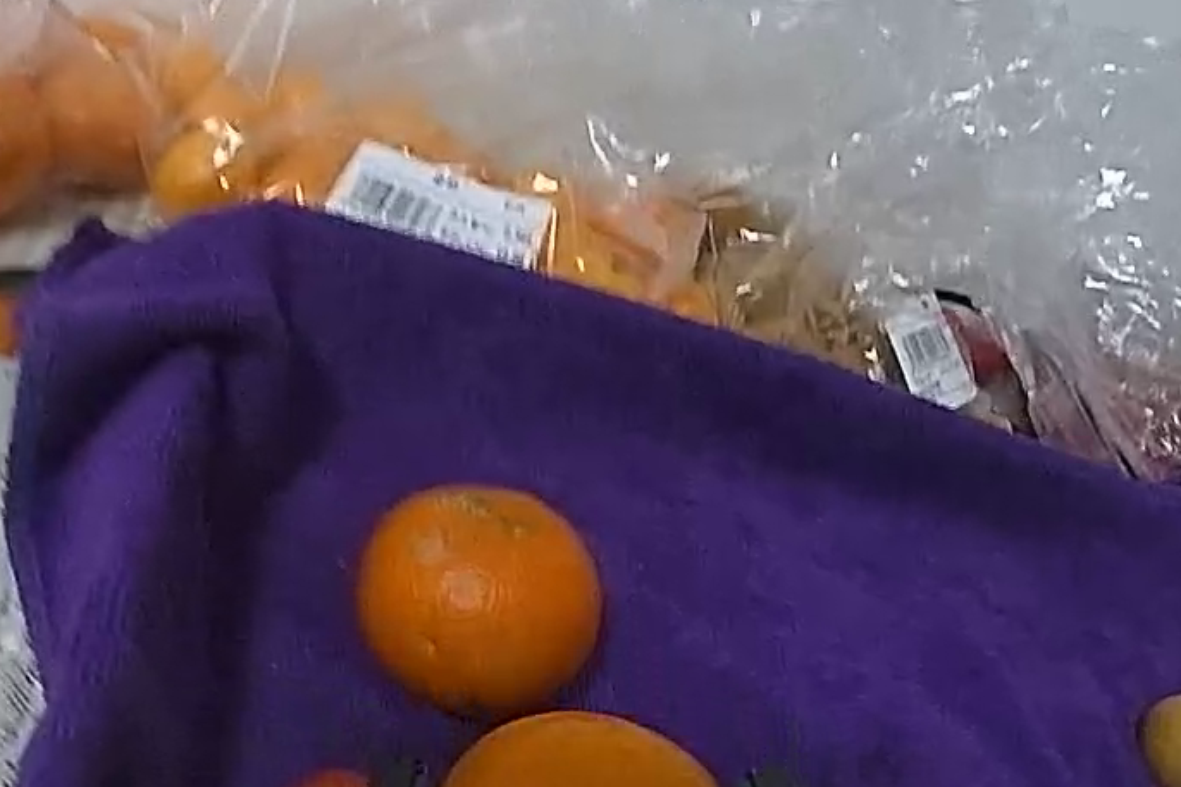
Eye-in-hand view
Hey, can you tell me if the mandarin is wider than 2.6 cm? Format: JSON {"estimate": true}
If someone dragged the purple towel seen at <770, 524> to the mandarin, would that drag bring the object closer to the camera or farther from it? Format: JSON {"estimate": "closer"}
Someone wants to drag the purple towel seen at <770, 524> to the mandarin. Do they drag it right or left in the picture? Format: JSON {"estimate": "left"}
